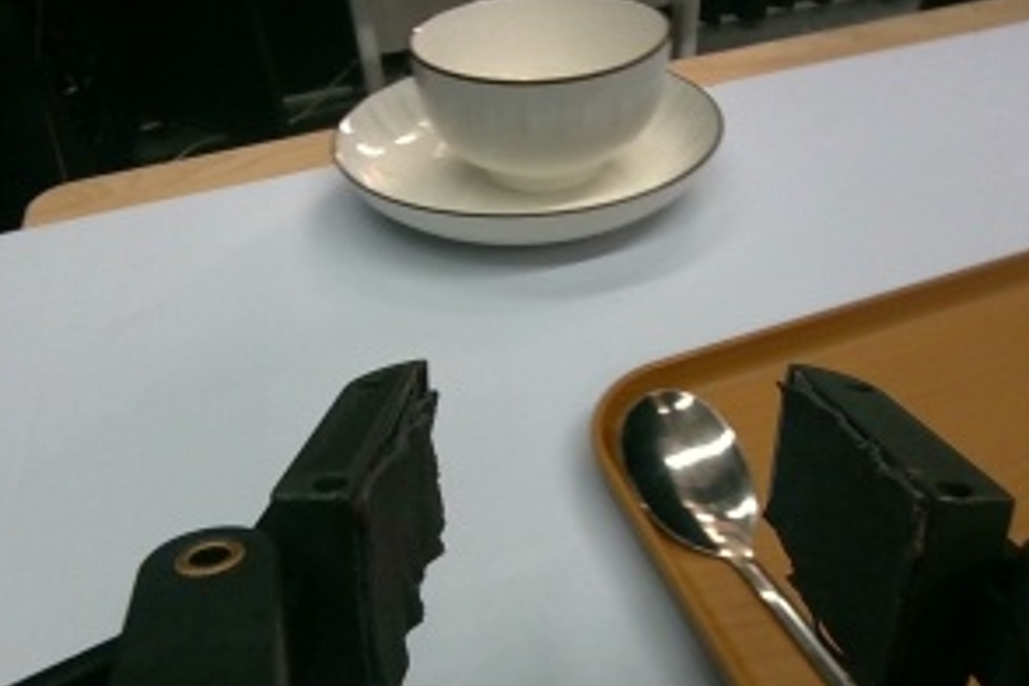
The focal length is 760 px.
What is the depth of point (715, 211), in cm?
35.1
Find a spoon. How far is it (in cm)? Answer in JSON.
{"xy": [680, 449], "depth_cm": 23.2}
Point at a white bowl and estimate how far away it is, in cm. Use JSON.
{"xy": [565, 106], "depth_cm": 29.7}
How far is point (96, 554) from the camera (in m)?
0.226
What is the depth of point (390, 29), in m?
1.596
